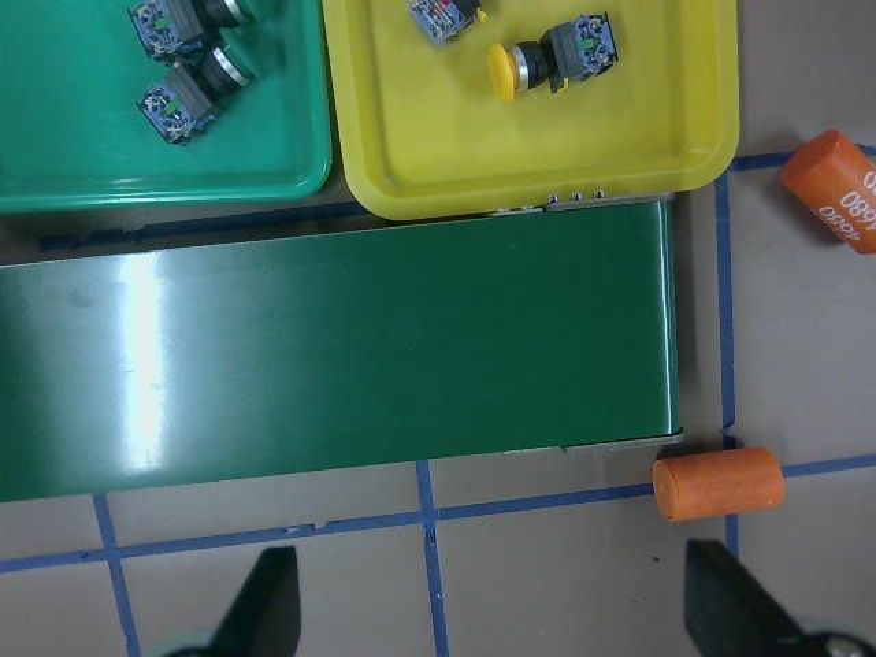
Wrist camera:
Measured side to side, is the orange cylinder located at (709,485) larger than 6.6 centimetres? Nope
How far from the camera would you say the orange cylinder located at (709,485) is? 457 millimetres
